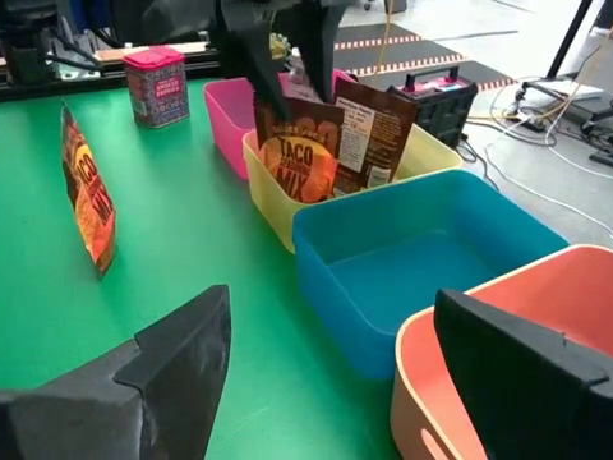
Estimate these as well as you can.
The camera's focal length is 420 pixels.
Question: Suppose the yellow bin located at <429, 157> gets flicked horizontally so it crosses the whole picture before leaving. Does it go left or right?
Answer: left

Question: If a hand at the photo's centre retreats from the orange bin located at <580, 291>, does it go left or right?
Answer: left

